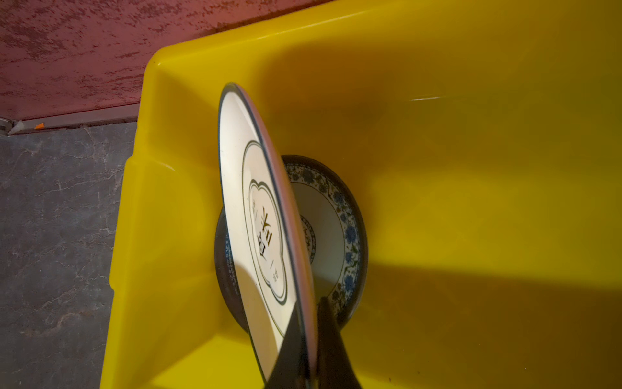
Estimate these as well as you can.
the surface at x=86, y=102 ↔ the surface at x=258, y=270 distance: 43.7 cm
more distant of the surface at x=94, y=46 / the surface at x=86, y=102: the surface at x=86, y=102
the surface at x=394, y=119 distance to camera: 19.3 cm
